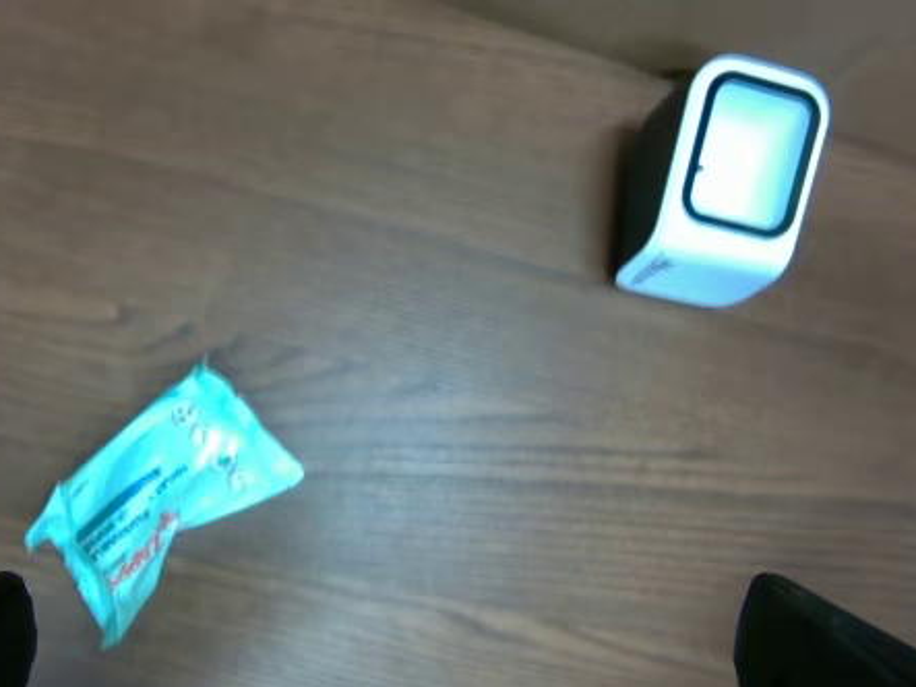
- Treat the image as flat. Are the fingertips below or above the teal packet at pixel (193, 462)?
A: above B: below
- B
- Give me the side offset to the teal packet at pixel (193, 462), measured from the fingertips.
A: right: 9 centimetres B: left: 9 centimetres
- B
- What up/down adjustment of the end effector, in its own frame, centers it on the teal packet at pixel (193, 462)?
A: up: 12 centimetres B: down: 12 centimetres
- B
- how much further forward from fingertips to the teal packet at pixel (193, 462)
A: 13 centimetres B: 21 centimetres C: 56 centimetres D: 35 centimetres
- B
